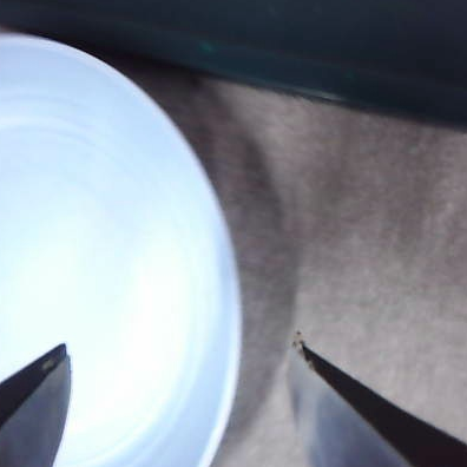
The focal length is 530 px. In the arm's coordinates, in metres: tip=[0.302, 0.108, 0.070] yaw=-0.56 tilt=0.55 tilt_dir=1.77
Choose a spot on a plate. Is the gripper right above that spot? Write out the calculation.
Plate: at (18, 209)
Going straight down, the gripper lands at: (228, 338)
Error right in the image ≈ -0.095 m
Error up in the image ≈ 0.046 m
Image right, in the arm's axes = (cos(yaw), sin(yaw)) = (cos(-0.56), sin(-0.56)) = (0.847, -0.531)
Image up, in the arm's axes = (-sin(yaw), cos(yaw)) = (0.531, 0.847)
Move = error right × image right + error up × image up = -0.095 × (0.847, -0.531) + 0.046 × (0.531, 0.847) = (-0.056, 0.089) m
New position = tip + move = (0.302, 0.108) + (-0.056, 0.089) = (0.246, 0.197) m
Length of the move = √((-0.056)² + 0.089²) = 0.105 m
Lined up (within 0.02 m)? 0.105 ≥ 0.02, so no
